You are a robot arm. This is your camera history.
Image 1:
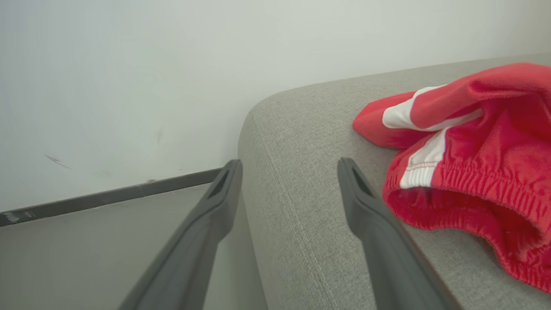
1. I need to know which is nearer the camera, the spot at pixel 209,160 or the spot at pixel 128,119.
The spot at pixel 128,119 sits closer.
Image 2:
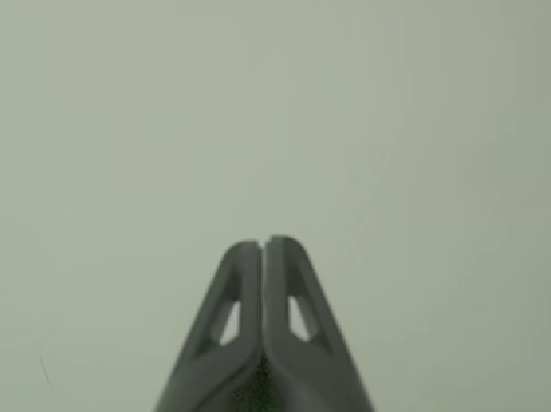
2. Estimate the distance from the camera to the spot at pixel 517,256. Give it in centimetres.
About 82.4 cm from the camera.
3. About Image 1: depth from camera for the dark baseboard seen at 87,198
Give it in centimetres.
Looks like 74.0 cm.
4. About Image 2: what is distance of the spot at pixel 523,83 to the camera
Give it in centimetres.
That's 73.6 cm.
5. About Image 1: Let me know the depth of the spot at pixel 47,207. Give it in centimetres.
I'd estimate 72.0 cm.
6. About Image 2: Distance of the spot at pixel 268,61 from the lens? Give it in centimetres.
About 72.5 cm from the camera.
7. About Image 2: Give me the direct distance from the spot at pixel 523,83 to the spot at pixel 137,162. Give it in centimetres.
Somewhere around 42.5 cm.
